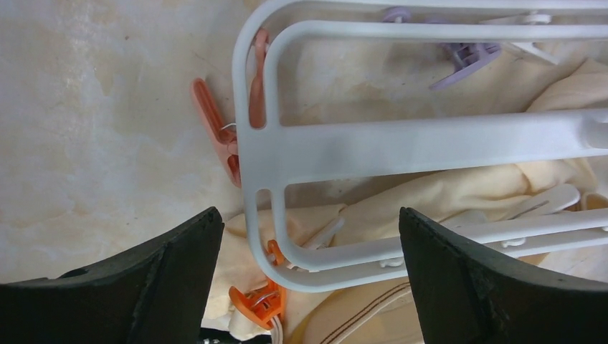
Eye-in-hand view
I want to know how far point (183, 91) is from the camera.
That's 15.3 centimeters.

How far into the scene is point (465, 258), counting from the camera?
8.4 centimeters, roughly.

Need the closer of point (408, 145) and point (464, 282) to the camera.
It's point (464, 282).

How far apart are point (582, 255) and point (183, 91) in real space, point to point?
Just about 34.3 centimeters.

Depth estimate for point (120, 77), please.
I'd say 14.4 centimeters.

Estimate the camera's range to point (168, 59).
I'd say 14.6 centimeters.

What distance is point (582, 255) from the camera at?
Close to 26.9 centimeters.

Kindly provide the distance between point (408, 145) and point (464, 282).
Best guess: 7.6 centimeters.

